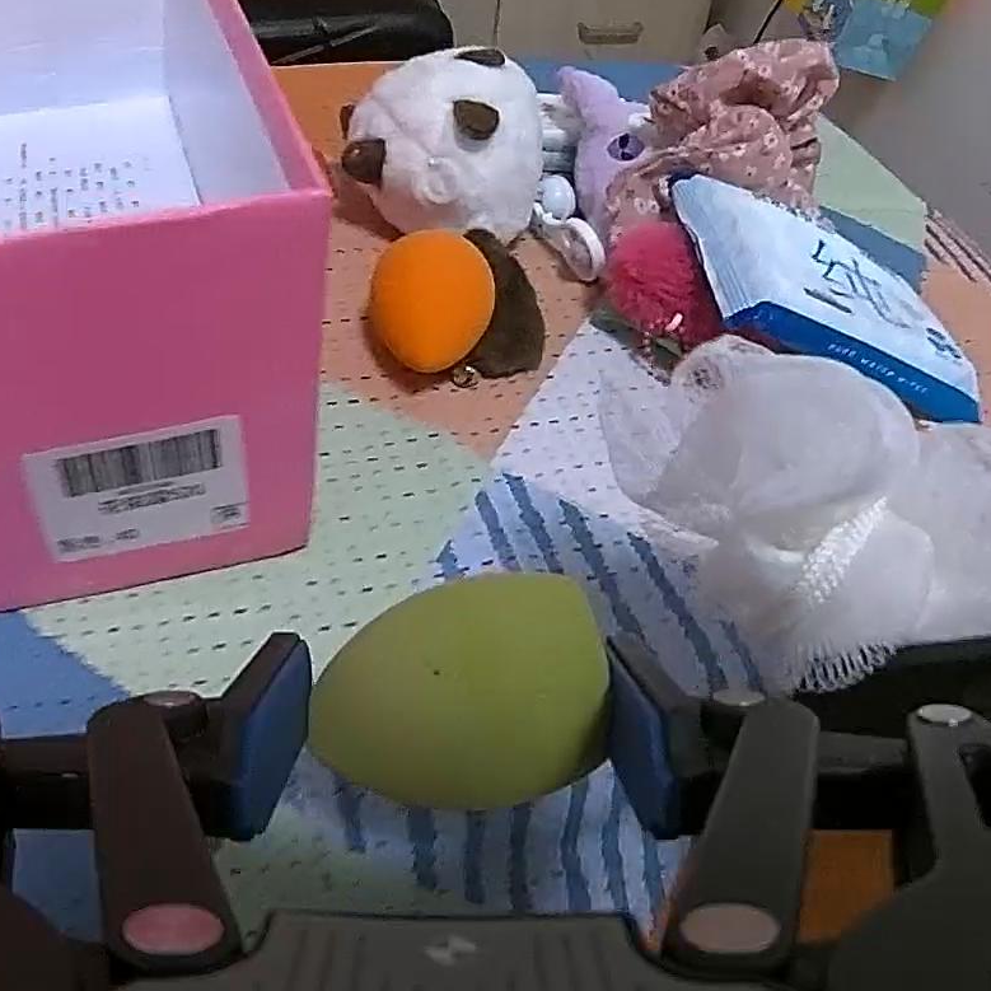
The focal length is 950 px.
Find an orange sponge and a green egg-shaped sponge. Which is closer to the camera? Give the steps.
Orange sponge: at (430, 288), depth ~ 28.6 cm
Green egg-shaped sponge: at (472, 695), depth ~ 14.1 cm
Compare the depths: 14.1 < 28.6
Closer: green egg-shaped sponge
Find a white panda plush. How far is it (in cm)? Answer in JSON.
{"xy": [444, 138], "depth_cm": 31.9}
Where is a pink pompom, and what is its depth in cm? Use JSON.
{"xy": [657, 281], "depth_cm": 30.6}
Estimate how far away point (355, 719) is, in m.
0.148
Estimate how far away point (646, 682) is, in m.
0.131
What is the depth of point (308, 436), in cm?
21.7
